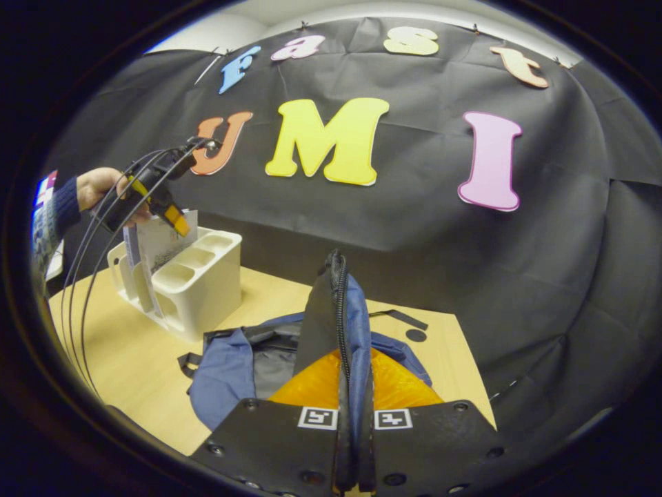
I want the depth gap: how far behind the schoolbag at x=227, y=366 is the spot at pixel x=387, y=305? Answer in centimeters. Leave out the unit. -> 33
I want the depth gap: how far behind the spot at pixel x=287, y=325 is the spot at pixel x=501, y=301? Answer in centimeters. Leave out the unit. -> 7
I want the depth gap: how far behind the spot at pixel x=500, y=330 is the spot at pixel x=256, y=119? Answer in centimeters. Leave out the unit. -> 16
